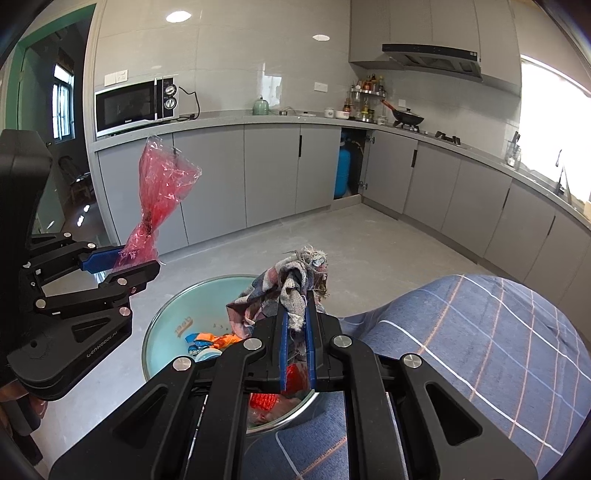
closer to camera (the microwave @ (135,105) vs the striped checked rag @ (286,292)) = striped checked rag
the striped checked rag @ (286,292) → the microwave @ (135,105) length (cm) = 124
dist pixel (215,100) to pixel (352,59) (cm) = 155
shallower of pixel (151,272) and pixel (452,188) = pixel (151,272)
